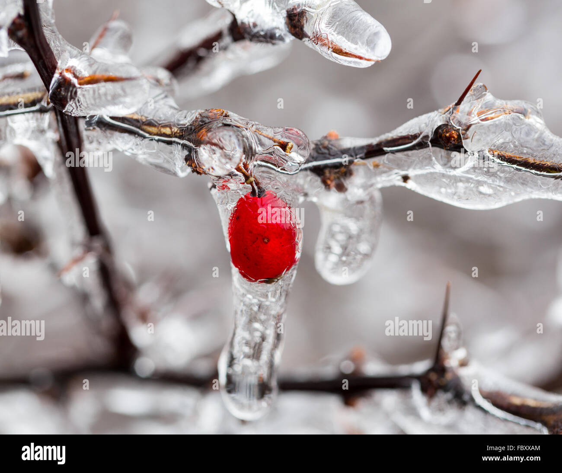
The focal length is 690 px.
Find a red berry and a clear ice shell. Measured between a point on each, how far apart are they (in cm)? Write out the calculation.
Red berry: at (263, 236), depth ≈ 6.8 cm
Clear ice shell: at (251, 328), depth ≈ 7.6 cm
Difference in the image plane ≈ 1.0 cm
Depth difference = 7.6 - 6.8 = 0.8 cm
Total distance = √(difference in the image plane² + depth difference²) = √(1.0² + 0.8²) = 1.3 cm
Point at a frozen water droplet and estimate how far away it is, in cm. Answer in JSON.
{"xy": [346, 234], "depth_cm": 8.1}
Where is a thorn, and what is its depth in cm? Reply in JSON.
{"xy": [443, 322], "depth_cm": 8.6}
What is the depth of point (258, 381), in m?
0.078
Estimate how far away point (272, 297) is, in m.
0.073
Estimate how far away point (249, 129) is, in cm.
6.7
